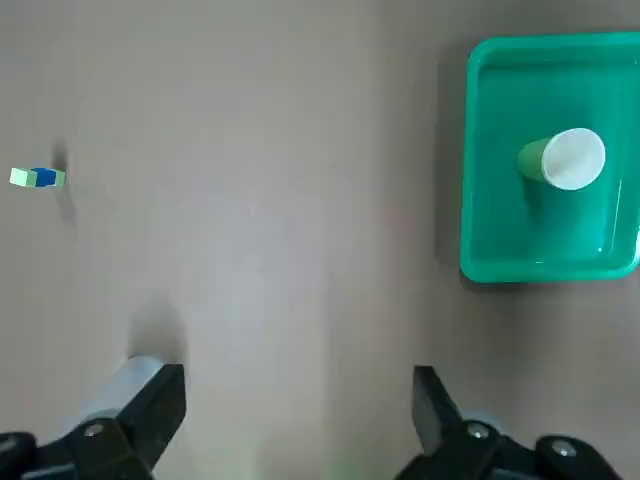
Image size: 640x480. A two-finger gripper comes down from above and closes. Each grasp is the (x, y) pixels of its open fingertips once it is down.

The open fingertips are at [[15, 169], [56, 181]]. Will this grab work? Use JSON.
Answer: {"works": true}

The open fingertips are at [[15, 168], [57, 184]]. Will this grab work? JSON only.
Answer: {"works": true}

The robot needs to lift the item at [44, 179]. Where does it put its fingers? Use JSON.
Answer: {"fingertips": [[33, 160], [39, 193]]}

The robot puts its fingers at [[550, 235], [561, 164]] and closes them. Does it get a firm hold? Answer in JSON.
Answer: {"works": false, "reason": "finger_hits_object"}

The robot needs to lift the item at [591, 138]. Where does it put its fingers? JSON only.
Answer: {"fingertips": [[555, 195], [563, 122]]}

